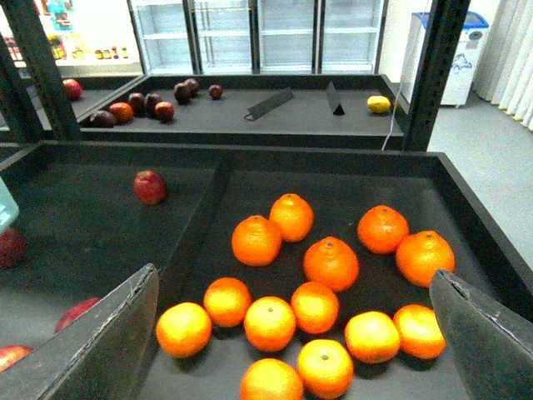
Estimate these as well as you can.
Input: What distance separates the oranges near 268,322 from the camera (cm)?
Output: 47.6
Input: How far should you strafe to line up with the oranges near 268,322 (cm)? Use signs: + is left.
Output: +0.6
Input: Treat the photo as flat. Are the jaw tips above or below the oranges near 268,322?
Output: above
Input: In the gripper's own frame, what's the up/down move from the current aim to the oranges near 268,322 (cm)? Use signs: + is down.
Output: +31.6
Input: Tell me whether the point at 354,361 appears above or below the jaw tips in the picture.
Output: below
